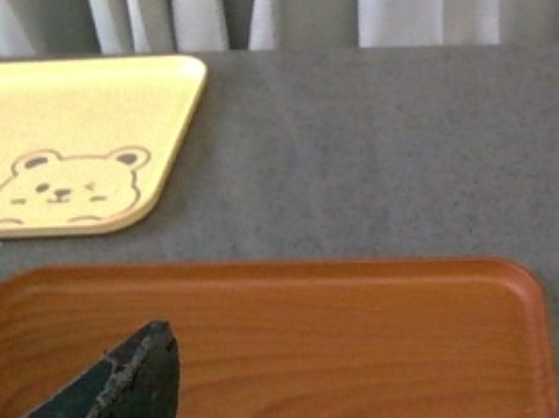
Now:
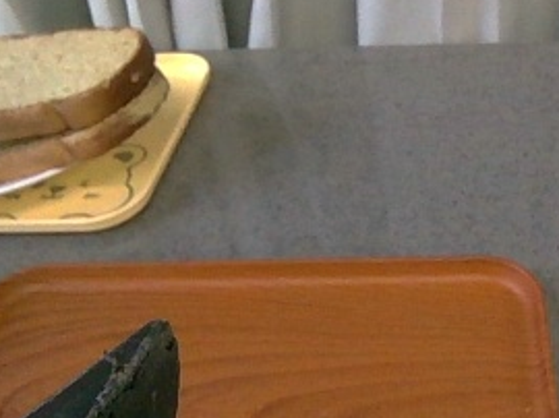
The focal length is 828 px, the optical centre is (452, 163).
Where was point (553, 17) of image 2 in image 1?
[554, 19]
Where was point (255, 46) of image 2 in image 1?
[256, 48]
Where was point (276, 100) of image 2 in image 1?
[277, 101]
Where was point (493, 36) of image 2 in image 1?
[494, 37]
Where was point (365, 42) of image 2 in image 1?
[366, 43]
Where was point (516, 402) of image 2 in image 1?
[518, 402]
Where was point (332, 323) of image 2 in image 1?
[334, 324]
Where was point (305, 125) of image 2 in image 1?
[306, 126]
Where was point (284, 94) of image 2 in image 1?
[285, 95]
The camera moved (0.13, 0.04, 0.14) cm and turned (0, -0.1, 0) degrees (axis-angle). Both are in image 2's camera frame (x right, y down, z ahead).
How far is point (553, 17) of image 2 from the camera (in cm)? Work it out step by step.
Same point in image 1: (554, 19)
Lens distortion: small
Without the rotation = (554, 19) rotated by (0, 0.1, 0) degrees = (555, 19)
Parallax in x = 555 - 553 = 2 px, too small to triangulate
Estimated depth ~ 72.6 cm
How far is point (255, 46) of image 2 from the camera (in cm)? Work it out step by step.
Same point in image 1: (256, 48)
Lens distortion: small
Without the rotation = (256, 48) rotated by (0, 0.1, 0) degrees = (258, 48)
Parallax in x = 258 - 255 = 3 px, too small to triangulate
Estimated depth ~ 71.5 cm
